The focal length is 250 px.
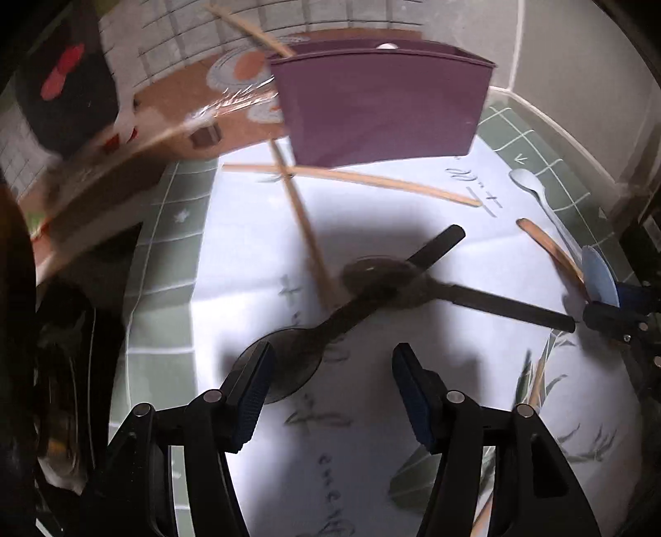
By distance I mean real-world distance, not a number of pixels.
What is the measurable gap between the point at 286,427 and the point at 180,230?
0.165m

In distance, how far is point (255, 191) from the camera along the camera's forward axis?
7.76 inches

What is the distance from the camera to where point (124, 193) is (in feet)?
0.742

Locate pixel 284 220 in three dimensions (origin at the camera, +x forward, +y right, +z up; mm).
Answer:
(175, -33, 42)

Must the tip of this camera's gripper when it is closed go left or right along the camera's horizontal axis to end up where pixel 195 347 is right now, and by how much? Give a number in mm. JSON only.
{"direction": "left", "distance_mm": 77}

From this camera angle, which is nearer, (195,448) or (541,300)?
(195,448)

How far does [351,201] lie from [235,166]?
12.8cm

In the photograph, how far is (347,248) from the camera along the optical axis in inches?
6.20

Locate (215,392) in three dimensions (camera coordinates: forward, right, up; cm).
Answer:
(7.4, -4.0, -3.9)

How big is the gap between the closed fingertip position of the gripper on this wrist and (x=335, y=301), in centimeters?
2.4

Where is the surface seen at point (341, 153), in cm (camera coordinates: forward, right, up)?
(18.9, 0.8, 10.3)

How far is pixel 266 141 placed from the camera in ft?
0.771

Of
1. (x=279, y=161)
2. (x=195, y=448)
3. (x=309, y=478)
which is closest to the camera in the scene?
(x=195, y=448)

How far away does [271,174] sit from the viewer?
0.207 meters

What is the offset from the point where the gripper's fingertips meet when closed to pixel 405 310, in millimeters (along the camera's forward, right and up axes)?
(3, 41, 18)

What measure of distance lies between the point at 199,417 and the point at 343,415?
0.232 ft

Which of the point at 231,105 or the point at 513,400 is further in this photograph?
the point at 231,105

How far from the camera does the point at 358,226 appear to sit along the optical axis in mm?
166

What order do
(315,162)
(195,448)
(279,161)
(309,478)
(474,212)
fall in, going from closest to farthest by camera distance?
(195,448), (309,478), (474,212), (315,162), (279,161)

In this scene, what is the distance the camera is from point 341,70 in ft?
0.410

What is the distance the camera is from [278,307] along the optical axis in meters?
0.139

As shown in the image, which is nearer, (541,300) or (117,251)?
(541,300)

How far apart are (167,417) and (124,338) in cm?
9.8

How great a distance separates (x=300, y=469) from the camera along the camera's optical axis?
97mm

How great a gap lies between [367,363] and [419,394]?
0.045m

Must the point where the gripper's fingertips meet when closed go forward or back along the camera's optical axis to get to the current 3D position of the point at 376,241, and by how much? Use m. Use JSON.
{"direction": "forward", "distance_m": 0.029}
